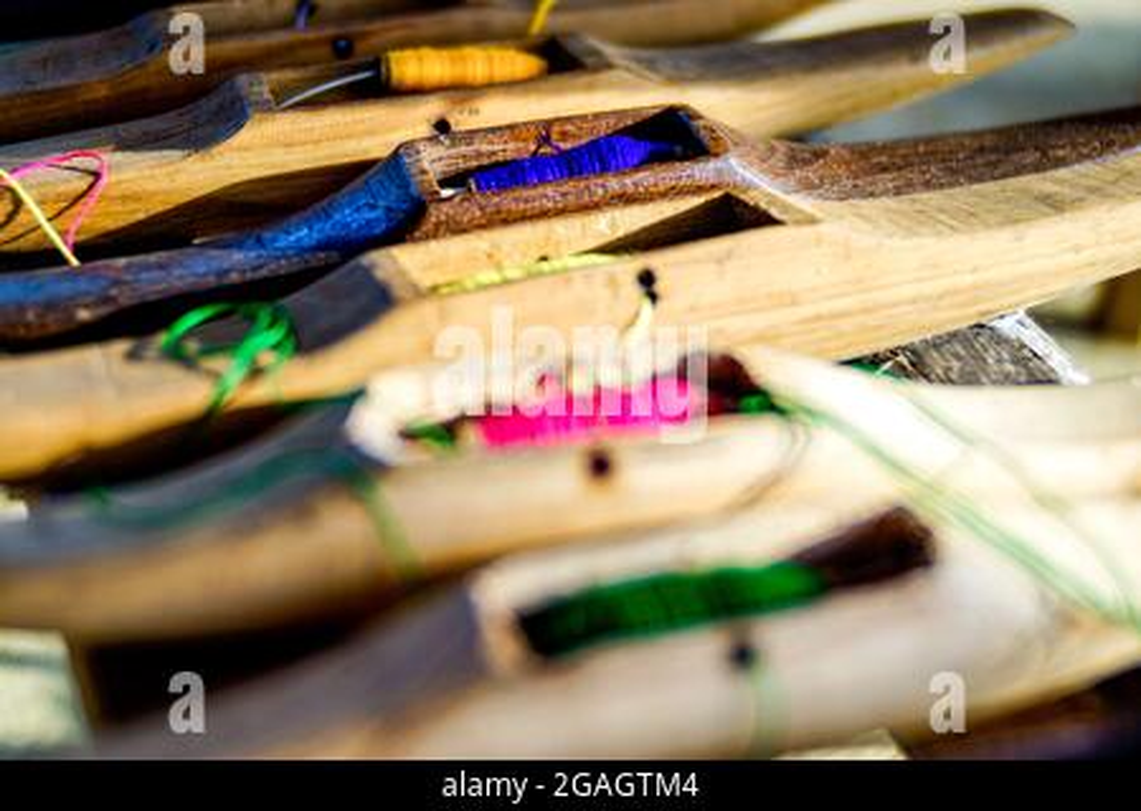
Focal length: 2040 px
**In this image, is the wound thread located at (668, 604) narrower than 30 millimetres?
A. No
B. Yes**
B

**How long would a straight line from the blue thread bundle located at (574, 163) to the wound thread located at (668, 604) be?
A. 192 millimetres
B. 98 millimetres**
A

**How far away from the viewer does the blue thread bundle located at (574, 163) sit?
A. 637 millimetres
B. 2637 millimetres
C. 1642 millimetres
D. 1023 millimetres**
A

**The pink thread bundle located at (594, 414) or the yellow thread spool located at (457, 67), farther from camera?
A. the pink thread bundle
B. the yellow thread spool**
B

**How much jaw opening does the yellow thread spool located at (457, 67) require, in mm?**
13 millimetres

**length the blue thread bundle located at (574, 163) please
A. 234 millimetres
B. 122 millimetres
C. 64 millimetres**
C

